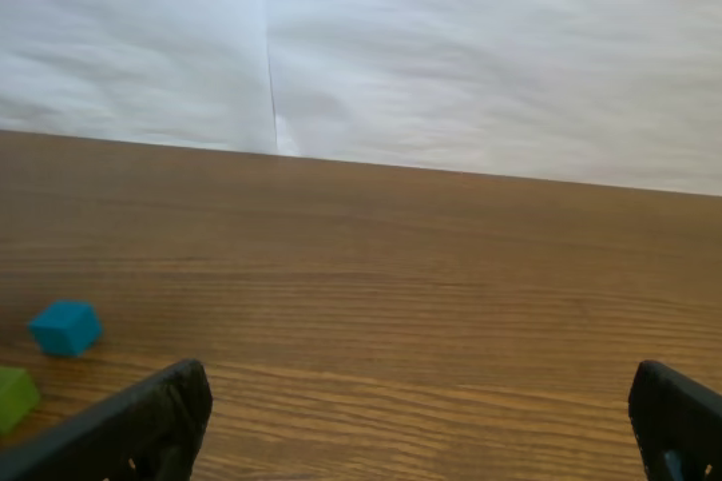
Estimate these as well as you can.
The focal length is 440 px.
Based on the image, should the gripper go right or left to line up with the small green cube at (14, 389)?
left
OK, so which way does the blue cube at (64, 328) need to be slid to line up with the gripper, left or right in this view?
right
